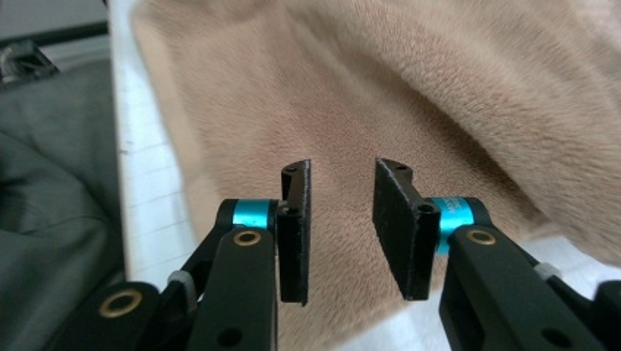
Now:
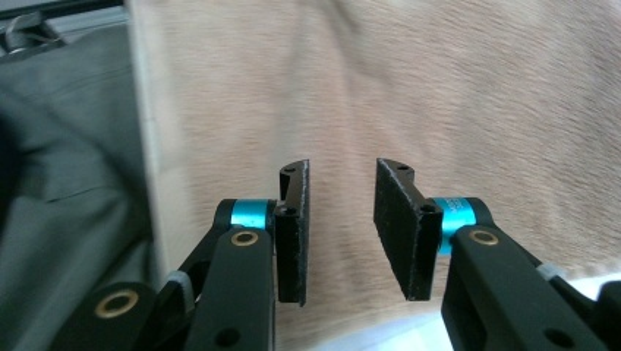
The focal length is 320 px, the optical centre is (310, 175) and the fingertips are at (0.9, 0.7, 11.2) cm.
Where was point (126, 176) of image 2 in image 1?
[105, 204]
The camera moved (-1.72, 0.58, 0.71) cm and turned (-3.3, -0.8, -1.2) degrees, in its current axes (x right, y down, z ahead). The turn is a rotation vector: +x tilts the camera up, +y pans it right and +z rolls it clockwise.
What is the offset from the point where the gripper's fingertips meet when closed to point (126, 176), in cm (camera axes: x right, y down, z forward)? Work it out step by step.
Match in image 1: (105, 204)
Lens distortion: small
Corrected for the turn = (105, 204) rotated by (3.3, 0.8, 1.2) degrees = (112, 181)
Disparity in x = 112 - 126 = -14 px
Pixels from centre = 112 - 310 = -198 px
Depth = (focal length * move right - pixels from centre * move ahead) / disparity = (320 * (-1.72) - (-198) * 0.71) / (-14) = (-550.4 - (-140.58)) / (-14) = -409.82 / (-14) = 29.3 cm
Right of the camera = (x - centre x) * depth / focal length = (126 - 310) * 29.3 / 320 = -16.8 cm
Down from the camera = (y - centre y) * depth / focal length = (176 - 175) * 29.3 / 320 = 0.1 cm
Offset = (right, down, depth) - fingertips = (-16.8, 0.1, 29.3) - (0.9, 0.7, 11.2) = (-17.7, -0.6, 18.1) cm
Between the fingers? no
